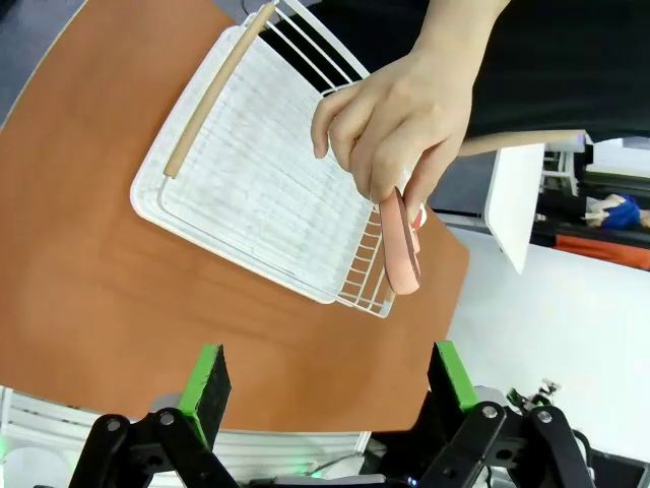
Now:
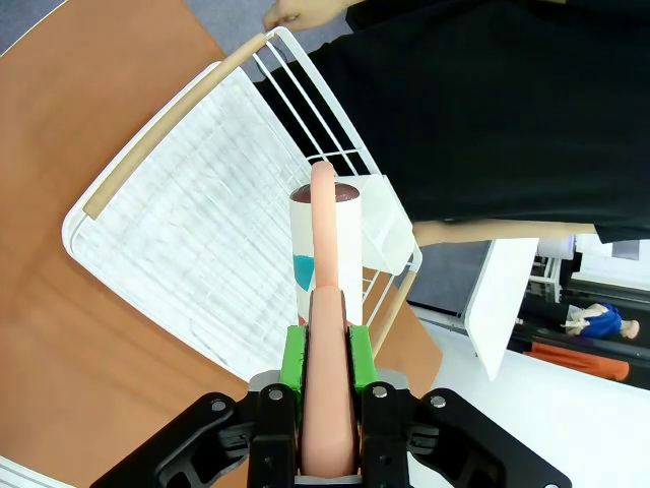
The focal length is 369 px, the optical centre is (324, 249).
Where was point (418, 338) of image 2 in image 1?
[444, 238]
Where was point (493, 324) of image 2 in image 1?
[512, 220]
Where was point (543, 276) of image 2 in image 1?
[558, 170]
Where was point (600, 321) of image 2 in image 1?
[619, 212]
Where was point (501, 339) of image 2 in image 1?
[523, 235]
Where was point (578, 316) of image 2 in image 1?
[597, 208]
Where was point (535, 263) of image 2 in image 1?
[548, 159]
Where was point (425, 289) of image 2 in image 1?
[445, 196]
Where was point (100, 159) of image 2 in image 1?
[149, 131]
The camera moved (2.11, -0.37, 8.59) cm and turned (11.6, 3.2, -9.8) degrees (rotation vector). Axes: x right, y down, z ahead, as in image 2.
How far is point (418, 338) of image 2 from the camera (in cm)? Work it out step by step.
Match in image 1: (444, 238)
Lens distortion: small
With the camera's turn undone = (444, 238) rotated by (-11.6, -3.2, 9.8) degrees = (417, 332)
Disparity in y = 332 - 338 = -6 px, too small to triangulate
Estimated depth ≈ 89.6 cm
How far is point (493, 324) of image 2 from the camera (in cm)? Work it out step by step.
Match in image 1: (512, 220)
Lens distortion: too large to triangulate
Estimated depth ≈ 128.7 cm
